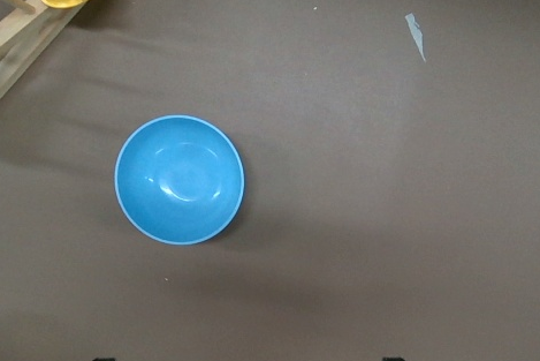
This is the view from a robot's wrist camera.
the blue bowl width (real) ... 14 cm
